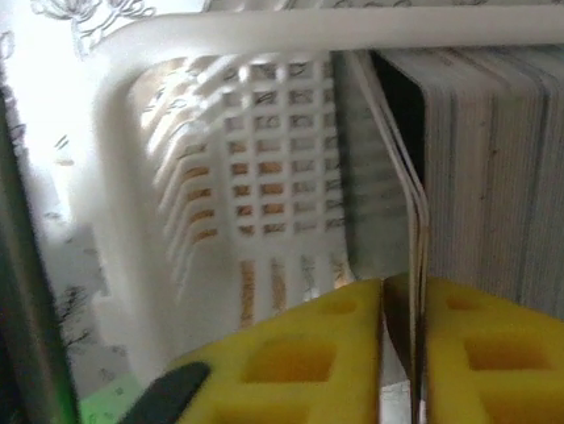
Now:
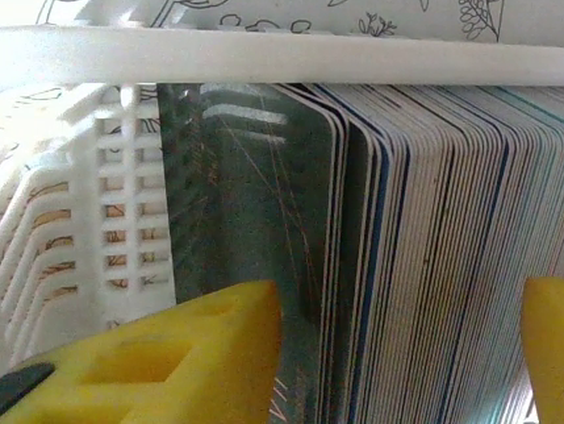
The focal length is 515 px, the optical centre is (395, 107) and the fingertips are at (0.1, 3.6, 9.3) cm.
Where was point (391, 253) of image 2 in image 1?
[448, 190]
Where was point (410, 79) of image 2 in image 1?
[468, 42]
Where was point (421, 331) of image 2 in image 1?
[485, 260]
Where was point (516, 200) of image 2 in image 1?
[563, 145]
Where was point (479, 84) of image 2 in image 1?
[532, 44]
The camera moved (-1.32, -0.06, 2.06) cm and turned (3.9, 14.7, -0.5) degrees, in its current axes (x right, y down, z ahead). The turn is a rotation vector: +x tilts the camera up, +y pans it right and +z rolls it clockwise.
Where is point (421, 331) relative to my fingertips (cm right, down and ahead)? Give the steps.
Match in image 1: (485, 260)
Lens distortion: small
Without the rotation = (485, 260) rotated by (-3.9, -14.7, 0.5) degrees = (351, 297)
Disparity in x = 351 − 421 = -70 px
Pixels from centre = 351 − 395 = -44 px
Depth = (focal length × move right − pixels from centre × move ahead) ÷ disparity = (515 × (-1.32) − (-44) × 2.06) ÷ (-70) = (-679.8 − (-90.64)) ÷ (-70) = -589.16 ÷ (-70) = 8.4 cm
Right of the camera = (x − centre x) × depth ÷ focal length = (421 − 395) × 8.4 ÷ 515 = 0.4 cm
Down from the camera = (y − centre y) × depth ÷ focal length = (331 − 107) × 8.4 ÷ 515 = 3.7 cm
Offset = (right, down, depth) − fingertips = (0.4, 3.7, 8.4) − (0.1, 3.6, 9.3) = (0.3, 0.1, -0.9) cm
Is that point where the fingertips would close? yes
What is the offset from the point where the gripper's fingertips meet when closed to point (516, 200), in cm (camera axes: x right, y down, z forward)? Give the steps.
Match in image 1: (563, 145)
Lens distortion: small
Without the rotation = (563, 145) rotated by (-3.9, -14.7, 0.5) degrees = (425, 179)
Disparity in x = 425 − 516 = -91 px
Pixels from centre = 425 − 395 = 30 px
Depth = (focal length × move right − pixels from centre × move ahead) ÷ disparity = (515 × (-1.32) − 30 × 2.06) ÷ (-91) = (-679.8 − 61.8) ÷ (-91) = -741.6 ÷ (-91) = 8.1 cm
Right of the camera = (x − centre x) × depth ÷ focal length = (516 − 395) × 8.1 ÷ 515 = 1.9 cm
Down from the camera = (y − centre y) × depth ÷ focal length = (200 − 107) × 8.1 ÷ 515 = 1.5 cm
Offset = (right, down, depth) − fingertips = (1.9, 1.5, 8.1) − (0.1, 3.6, 9.3) = (1.8, -2.1, -1.2) cm
Is that point where the fingertips would close? no
